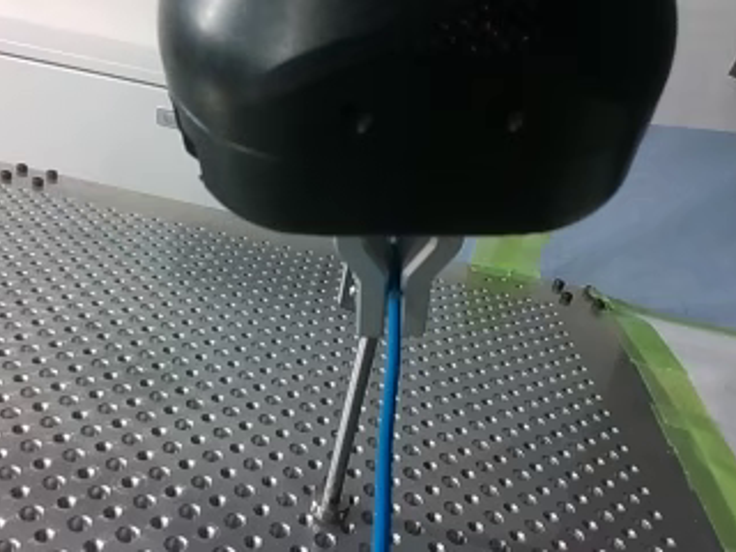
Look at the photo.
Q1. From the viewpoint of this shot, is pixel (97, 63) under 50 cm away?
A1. No.

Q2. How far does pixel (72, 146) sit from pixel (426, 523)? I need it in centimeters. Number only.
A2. 100.4

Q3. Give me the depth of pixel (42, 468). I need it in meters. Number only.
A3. 0.306

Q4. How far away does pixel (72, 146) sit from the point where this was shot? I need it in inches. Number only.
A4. 44.4

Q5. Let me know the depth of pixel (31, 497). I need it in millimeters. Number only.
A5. 284

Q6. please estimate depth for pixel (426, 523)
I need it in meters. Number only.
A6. 0.325

